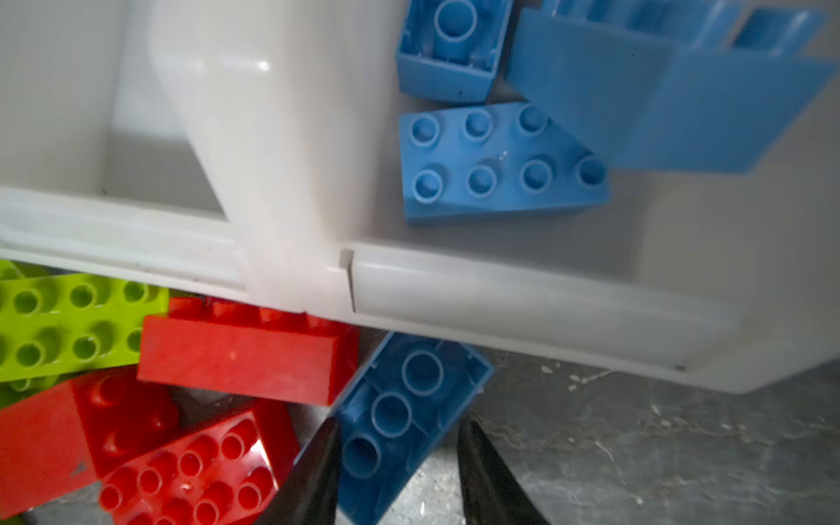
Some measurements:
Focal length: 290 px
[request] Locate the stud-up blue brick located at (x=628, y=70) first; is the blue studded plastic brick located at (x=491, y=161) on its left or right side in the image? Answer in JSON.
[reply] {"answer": "left"}
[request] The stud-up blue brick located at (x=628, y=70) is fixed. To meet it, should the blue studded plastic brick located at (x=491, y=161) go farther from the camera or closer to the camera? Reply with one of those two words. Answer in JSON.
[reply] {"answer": "closer"}
